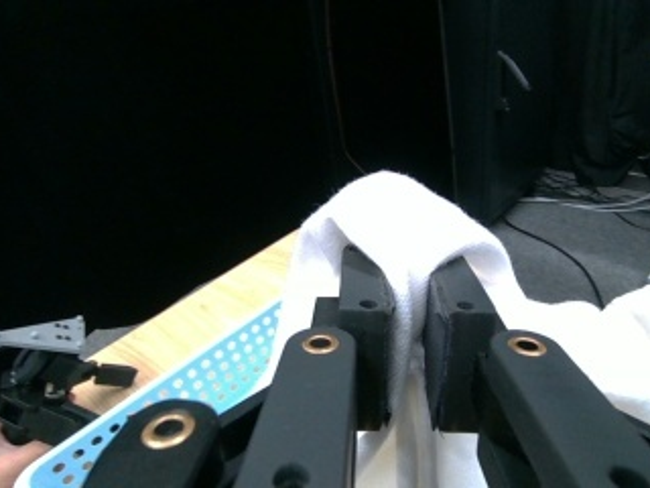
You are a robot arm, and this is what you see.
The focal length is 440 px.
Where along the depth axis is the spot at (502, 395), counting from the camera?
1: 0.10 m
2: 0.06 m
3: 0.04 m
2
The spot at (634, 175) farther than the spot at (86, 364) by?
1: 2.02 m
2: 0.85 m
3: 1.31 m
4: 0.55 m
3
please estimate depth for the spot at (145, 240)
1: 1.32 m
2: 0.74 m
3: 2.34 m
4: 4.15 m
1
